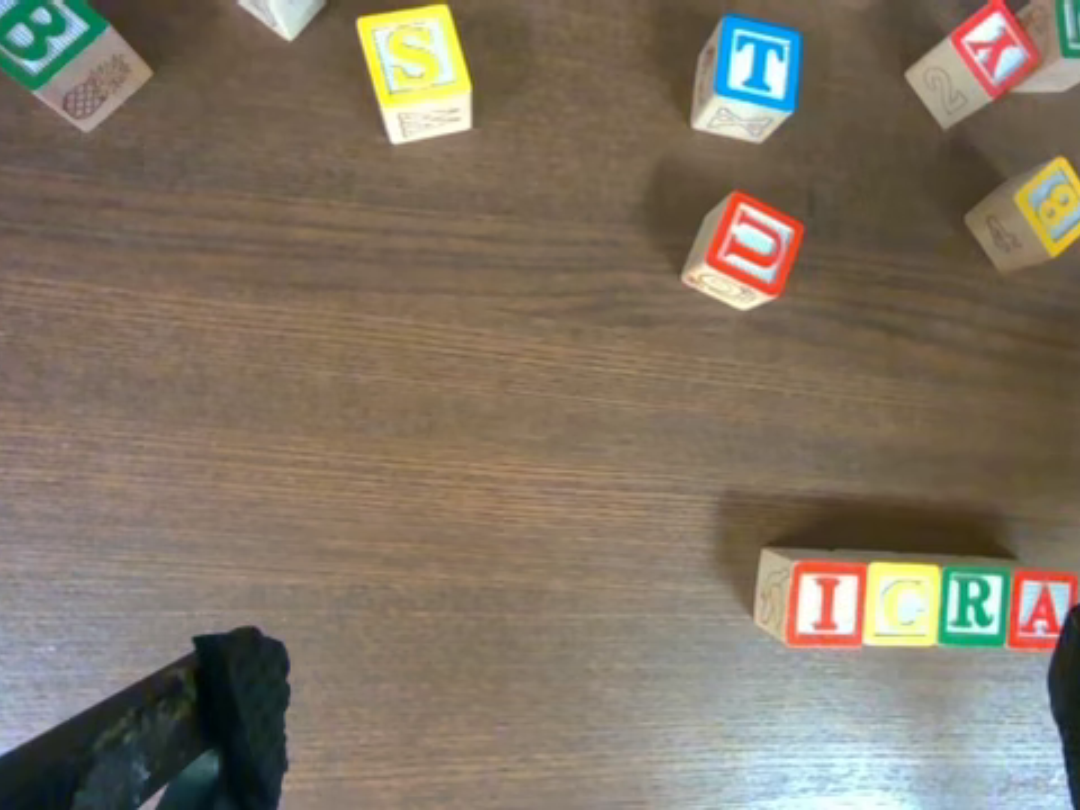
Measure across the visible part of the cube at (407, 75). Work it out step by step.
Physical span ≈ 3.0 cm
Edges: (374, 84), (465, 60)
Span in pixels = √((465 - 374)² + (84 - 60)²) = 94 px
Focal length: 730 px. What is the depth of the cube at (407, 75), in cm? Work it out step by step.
Distance from the camera = focal length · physical span / span in pixels = 730 · 3.0 / 94 = 23.3 cm
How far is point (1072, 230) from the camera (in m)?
0.288
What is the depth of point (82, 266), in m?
0.239
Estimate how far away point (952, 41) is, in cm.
27.9
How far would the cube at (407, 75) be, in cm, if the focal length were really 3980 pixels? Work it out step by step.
Distance from the camera = focal length · physical span / span in pixels = 3980 · 3.0 / 94 = 127.0 cm
